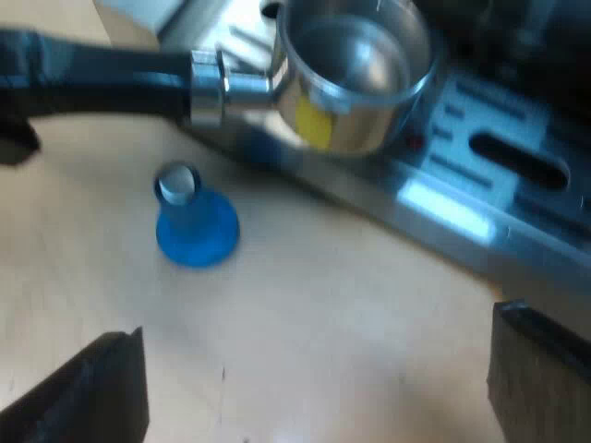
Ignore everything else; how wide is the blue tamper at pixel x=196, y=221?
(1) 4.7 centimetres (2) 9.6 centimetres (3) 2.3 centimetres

(1)

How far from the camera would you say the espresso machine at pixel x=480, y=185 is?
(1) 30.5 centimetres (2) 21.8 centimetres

(1)

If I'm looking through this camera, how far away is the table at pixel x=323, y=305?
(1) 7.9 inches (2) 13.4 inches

(2)

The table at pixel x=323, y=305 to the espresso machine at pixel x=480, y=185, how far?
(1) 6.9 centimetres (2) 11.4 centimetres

(2)

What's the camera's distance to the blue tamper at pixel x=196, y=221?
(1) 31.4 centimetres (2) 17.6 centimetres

(1)

